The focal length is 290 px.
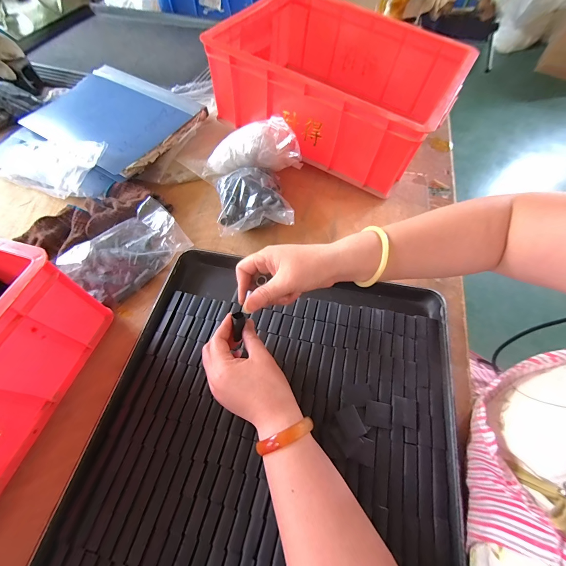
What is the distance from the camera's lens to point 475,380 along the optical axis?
0.48 metres

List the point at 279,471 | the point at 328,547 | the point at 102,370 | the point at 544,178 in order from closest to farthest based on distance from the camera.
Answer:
1. the point at 328,547
2. the point at 279,471
3. the point at 102,370
4. the point at 544,178

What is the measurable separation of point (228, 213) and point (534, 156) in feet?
7.42

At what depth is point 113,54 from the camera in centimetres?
80.7

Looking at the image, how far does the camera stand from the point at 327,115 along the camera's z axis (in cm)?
45.8

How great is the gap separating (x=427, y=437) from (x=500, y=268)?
21.4 centimetres

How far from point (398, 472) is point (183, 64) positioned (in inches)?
39.42

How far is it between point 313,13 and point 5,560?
951mm

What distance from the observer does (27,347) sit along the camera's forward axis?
1.005 ft

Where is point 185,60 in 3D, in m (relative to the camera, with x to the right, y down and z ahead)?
(-0.265, -0.607, 0.779)

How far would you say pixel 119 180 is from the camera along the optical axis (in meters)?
0.51

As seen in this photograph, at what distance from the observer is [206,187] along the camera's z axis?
54.4 cm

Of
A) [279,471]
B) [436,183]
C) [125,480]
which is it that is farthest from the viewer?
[436,183]

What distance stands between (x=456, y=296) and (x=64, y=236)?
25.48 inches

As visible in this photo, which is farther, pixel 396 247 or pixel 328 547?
pixel 396 247

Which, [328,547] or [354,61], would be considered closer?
[328,547]

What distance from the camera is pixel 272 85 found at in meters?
0.46

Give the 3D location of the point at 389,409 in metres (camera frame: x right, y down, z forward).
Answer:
(0.125, 0.147, 0.335)

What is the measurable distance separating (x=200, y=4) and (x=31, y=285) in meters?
1.13

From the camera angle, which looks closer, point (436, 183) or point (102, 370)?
point (102, 370)

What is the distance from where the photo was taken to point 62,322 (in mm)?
336

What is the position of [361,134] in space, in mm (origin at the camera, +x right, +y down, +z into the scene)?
(124, -235, 451)

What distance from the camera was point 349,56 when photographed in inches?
24.47
